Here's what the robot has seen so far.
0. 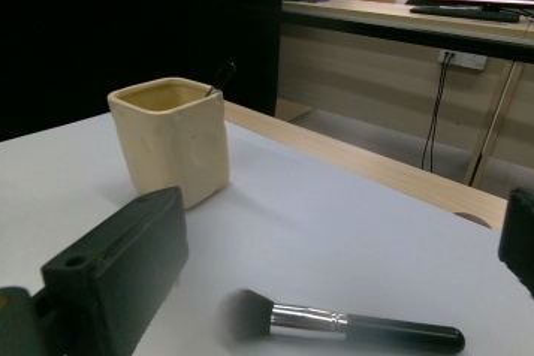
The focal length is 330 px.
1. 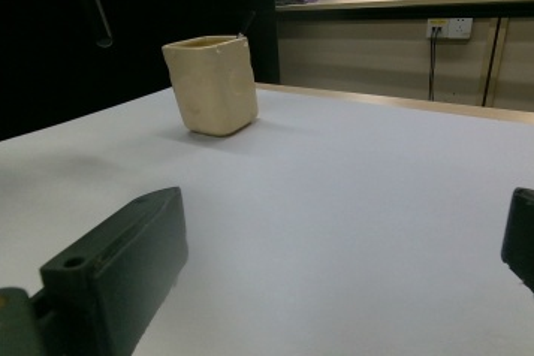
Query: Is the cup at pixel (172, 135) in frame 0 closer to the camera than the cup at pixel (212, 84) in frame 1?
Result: Yes.
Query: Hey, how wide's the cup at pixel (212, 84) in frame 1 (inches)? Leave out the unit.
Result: 4
